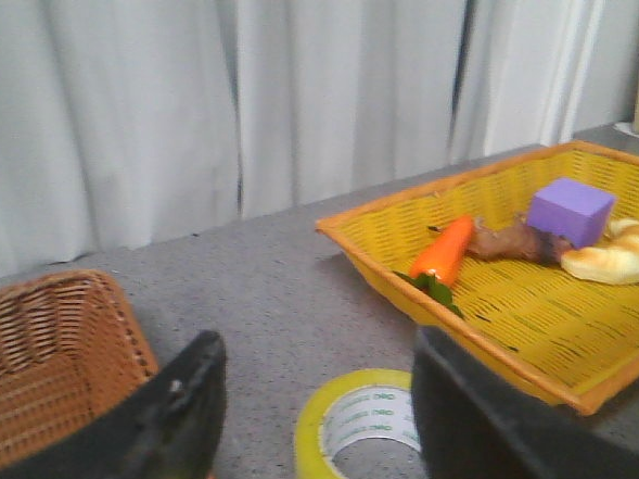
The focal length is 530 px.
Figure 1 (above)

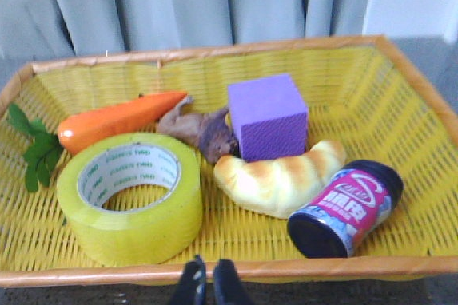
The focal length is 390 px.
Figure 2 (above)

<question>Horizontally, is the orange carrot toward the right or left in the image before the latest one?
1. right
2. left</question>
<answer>1.</answer>
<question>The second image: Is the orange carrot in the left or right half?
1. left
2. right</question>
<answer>1.</answer>
